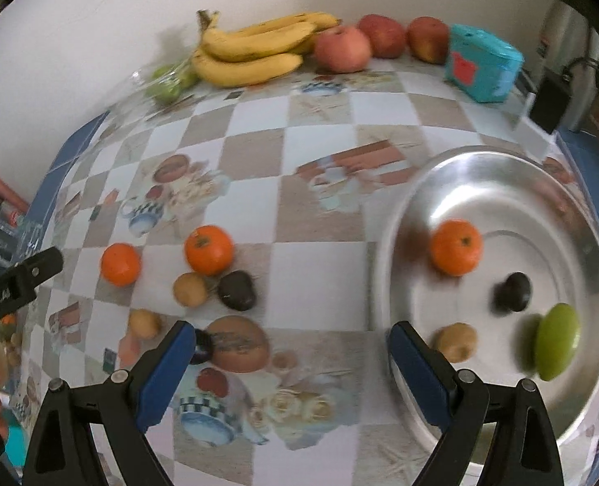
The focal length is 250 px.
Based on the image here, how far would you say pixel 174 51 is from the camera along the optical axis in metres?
0.334

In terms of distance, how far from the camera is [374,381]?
0.132 m

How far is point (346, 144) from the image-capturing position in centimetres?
20.9

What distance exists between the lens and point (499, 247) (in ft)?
0.488

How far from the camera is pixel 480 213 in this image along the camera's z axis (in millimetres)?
160

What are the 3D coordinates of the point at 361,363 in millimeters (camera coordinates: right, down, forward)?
(39, 73, 139)

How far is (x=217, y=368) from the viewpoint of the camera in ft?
0.496

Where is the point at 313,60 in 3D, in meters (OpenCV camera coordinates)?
(0.023, -0.265, 0.296)

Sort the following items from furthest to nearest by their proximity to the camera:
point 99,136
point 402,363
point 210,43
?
1. point 99,136
2. point 210,43
3. point 402,363

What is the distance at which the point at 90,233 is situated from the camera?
0.240 metres

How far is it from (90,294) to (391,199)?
0.309 meters

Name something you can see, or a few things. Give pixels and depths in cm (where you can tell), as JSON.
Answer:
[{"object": "green fruit", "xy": [558, 342]}, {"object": "steel plate", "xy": [498, 185], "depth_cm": 15.7}, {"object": "small brown fruit", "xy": [144, 324], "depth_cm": 15.6}, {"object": "dark fruit", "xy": [513, 292]}, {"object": "dark avocado", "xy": [237, 290], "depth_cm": 15.5}, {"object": "black charger", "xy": [548, 103]}]

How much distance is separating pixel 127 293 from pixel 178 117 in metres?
0.241

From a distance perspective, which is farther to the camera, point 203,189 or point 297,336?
point 203,189

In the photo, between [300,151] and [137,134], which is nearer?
[300,151]

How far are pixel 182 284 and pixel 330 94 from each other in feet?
0.788

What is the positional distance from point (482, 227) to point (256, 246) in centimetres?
17.5

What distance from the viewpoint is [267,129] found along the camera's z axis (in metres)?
0.235
